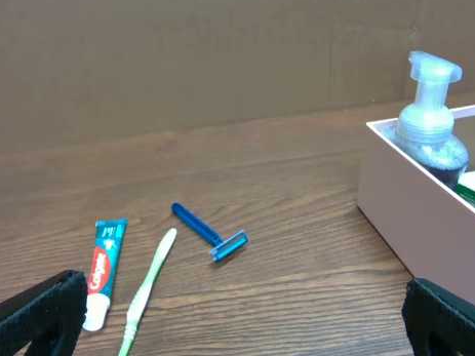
Which of the toothpaste tube @ (110, 234) and the green toothbrush is closer to the fingertips of the robot arm?
The green toothbrush.
Relative to the hand, does the blue razor fall on the left or right?
Left.
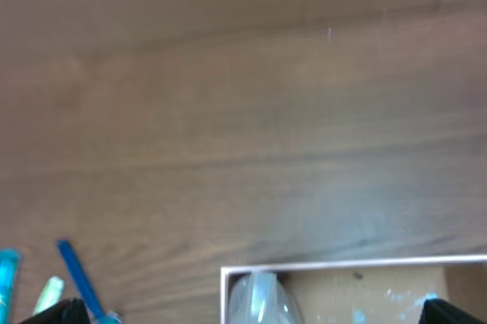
Relative to the hand, does the toothpaste tube @ (0, 258) fall on the left or right?
Left.
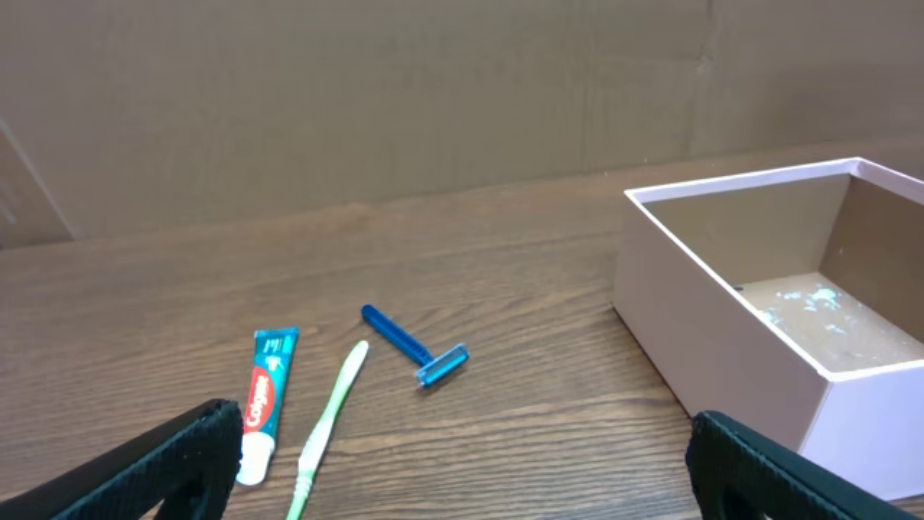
Relative to the hand, does the blue razor fall on the left or right?
Left.
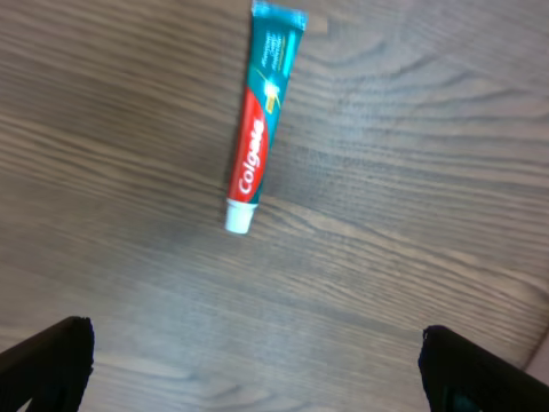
Relative to the hand, does the toothpaste tube fall on the left or right?
Right.
